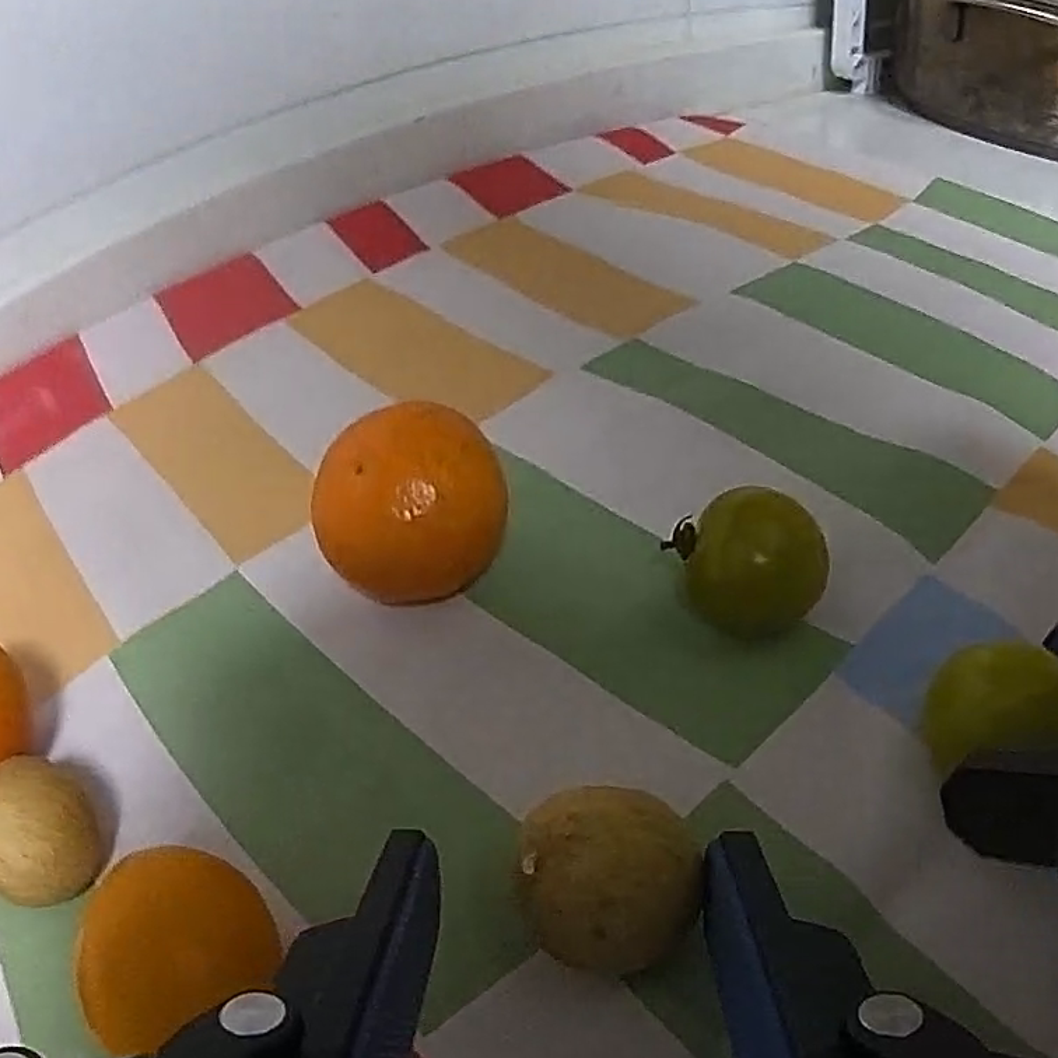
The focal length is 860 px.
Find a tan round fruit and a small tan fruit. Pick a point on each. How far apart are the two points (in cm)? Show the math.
Tan round fruit: pixel (612, 897), depth: about 11.1 cm
Small tan fruit: pixel (38, 827), depth: about 12.4 cm
Offset in the image plane: about 9.6 cm
Depth offset = 12.4 - 11.1 = 1.3 cm
Straight-line distance = sqrt(offset in the image plane^2 + depth offset^2) = sqrt(9.6^2 + 1.3^2) = 9.7 cm
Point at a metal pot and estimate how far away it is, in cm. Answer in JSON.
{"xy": [1022, 58], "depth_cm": 35.4}
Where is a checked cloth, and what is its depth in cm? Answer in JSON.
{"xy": [329, 750], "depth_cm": 15.5}
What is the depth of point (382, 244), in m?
0.298
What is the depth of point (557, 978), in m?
0.124
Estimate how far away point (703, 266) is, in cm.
27.8
